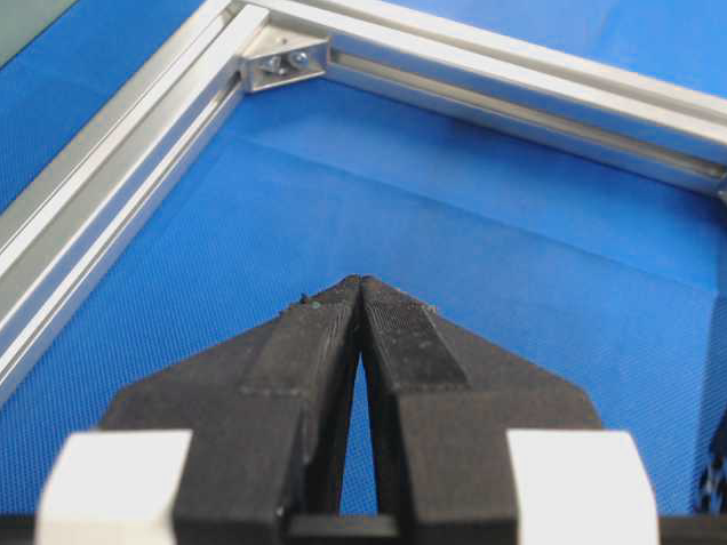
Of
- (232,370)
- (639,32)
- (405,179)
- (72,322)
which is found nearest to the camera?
(232,370)

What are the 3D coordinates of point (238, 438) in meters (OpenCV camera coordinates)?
(-0.012, 0.016, 0.069)

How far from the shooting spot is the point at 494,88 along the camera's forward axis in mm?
309

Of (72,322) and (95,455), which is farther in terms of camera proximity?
(72,322)

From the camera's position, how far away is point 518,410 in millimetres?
73

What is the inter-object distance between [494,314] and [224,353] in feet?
0.601

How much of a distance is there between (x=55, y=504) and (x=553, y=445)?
4.5cm

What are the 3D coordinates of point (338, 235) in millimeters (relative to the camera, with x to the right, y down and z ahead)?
(-9, -14, 281)

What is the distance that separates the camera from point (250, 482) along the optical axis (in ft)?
0.209

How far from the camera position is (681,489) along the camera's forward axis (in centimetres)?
22.8

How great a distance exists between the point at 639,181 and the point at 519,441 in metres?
0.268

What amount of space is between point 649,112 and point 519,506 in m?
0.267

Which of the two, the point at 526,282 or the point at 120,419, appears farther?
the point at 526,282

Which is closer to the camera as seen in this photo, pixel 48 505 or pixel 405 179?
pixel 48 505

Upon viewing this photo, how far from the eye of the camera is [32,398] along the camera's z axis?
0.231 meters

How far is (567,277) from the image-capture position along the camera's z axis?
0.907ft

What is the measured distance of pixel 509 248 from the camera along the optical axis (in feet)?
0.928

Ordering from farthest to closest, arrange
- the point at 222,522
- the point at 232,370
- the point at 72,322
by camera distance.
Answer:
1. the point at 72,322
2. the point at 232,370
3. the point at 222,522

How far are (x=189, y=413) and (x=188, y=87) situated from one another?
24.8 centimetres

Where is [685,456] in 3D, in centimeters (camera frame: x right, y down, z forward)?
(10.3, 5.9, 23.5)

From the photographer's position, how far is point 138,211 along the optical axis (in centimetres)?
27.2

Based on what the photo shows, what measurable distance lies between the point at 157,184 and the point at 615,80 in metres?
0.191

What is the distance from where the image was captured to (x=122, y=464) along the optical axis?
0.066 meters
